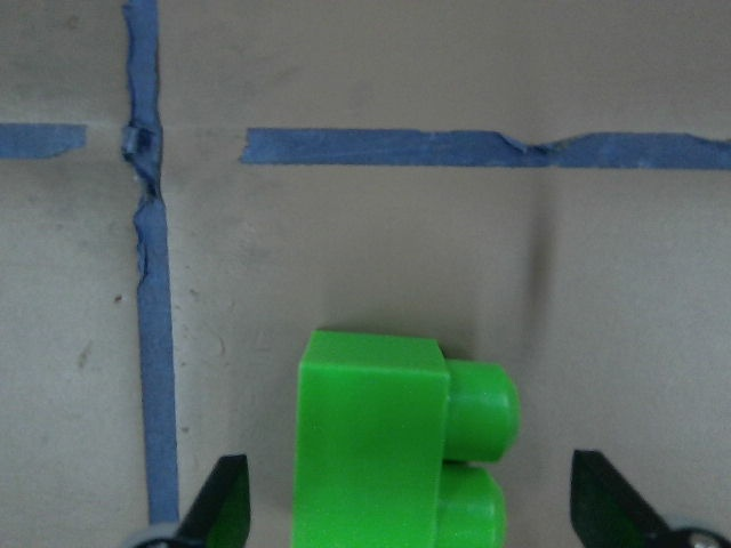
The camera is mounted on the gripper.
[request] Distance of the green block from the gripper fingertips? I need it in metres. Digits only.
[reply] 0.039
